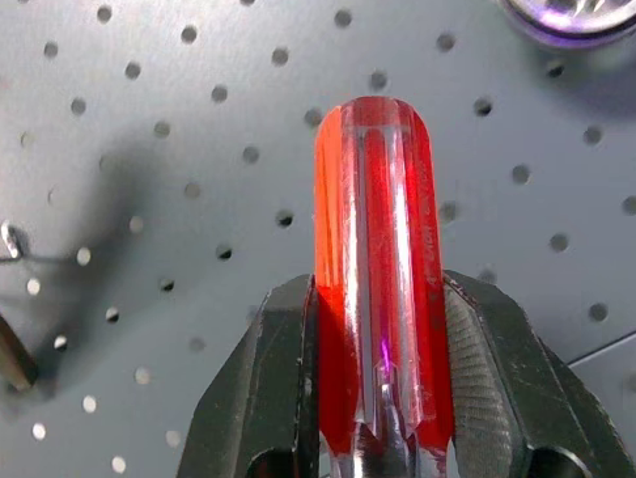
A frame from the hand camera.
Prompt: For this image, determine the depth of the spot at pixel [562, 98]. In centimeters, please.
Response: I'd say 16.8 cm.

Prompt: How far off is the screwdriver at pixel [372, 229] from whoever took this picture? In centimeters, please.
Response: 9.7 cm, roughly.

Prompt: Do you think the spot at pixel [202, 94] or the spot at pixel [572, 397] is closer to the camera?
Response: The spot at pixel [572, 397] is closest.

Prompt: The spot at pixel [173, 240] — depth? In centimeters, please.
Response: Around 19.2 cm.

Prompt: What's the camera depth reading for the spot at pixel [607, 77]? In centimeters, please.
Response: 16.4 cm, roughly.

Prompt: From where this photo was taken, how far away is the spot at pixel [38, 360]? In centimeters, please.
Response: That's 20.4 cm.

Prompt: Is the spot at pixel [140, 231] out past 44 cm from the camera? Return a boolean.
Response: false

